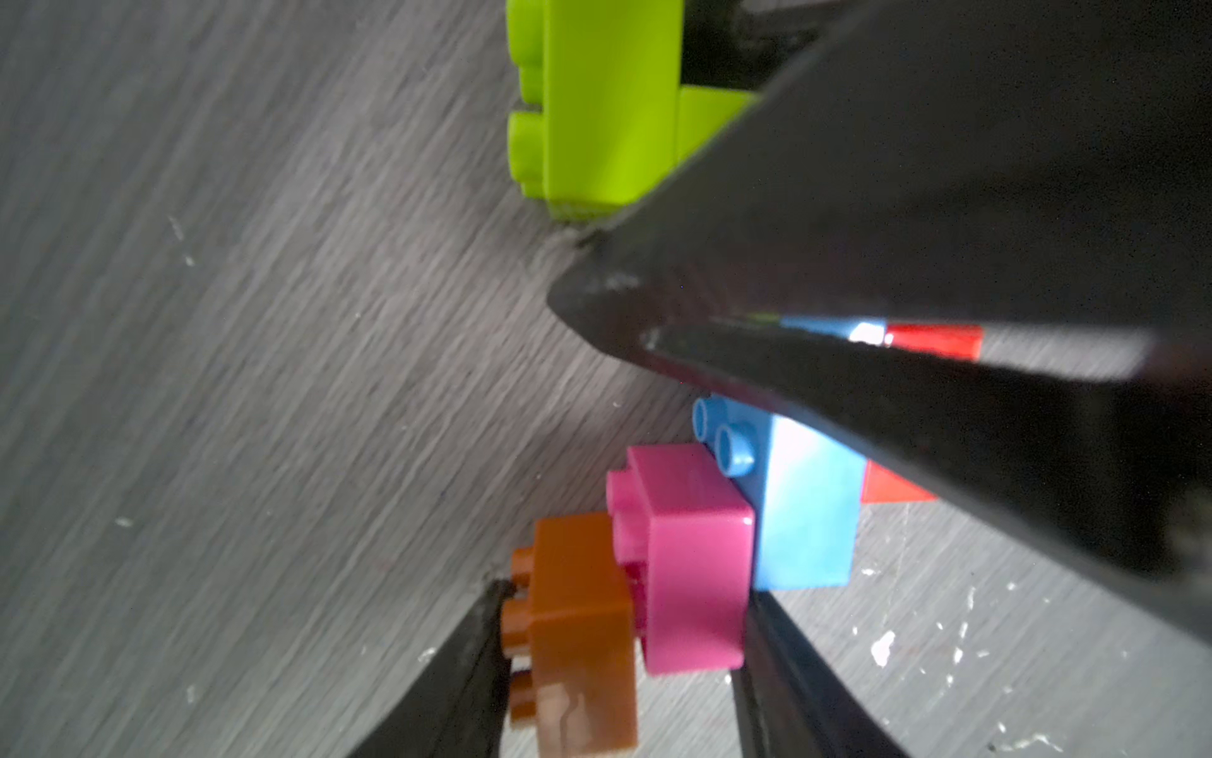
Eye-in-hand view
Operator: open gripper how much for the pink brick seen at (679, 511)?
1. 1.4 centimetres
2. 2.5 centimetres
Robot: 2
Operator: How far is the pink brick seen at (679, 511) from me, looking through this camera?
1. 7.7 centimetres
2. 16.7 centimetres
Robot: 1
